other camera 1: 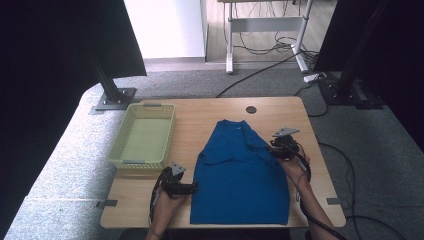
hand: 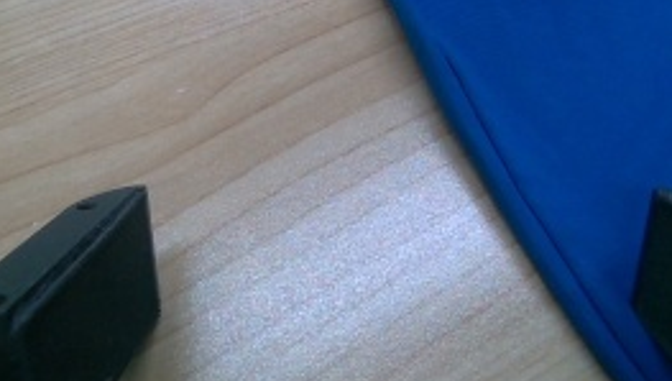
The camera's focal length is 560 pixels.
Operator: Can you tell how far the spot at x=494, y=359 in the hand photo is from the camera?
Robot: ~9.6 cm
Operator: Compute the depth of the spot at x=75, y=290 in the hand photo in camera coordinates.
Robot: ~6.8 cm
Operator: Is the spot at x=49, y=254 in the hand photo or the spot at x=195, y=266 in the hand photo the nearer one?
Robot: the spot at x=49, y=254 in the hand photo
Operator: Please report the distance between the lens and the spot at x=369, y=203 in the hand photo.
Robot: ~10.9 cm
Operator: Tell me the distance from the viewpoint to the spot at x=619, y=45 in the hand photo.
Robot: ~12.5 cm
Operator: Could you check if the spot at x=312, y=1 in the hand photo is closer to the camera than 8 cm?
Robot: no
